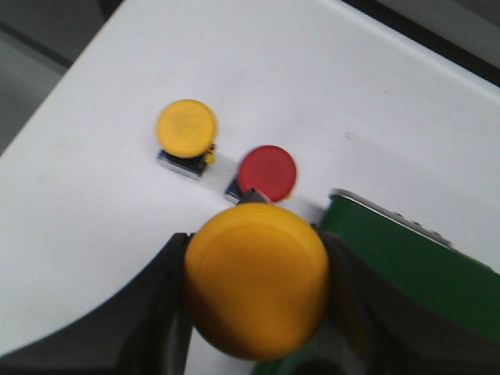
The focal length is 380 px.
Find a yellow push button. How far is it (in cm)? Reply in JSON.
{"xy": [186, 128], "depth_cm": 23.6}
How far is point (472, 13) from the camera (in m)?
0.31
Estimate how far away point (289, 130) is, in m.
0.33
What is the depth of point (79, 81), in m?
0.31
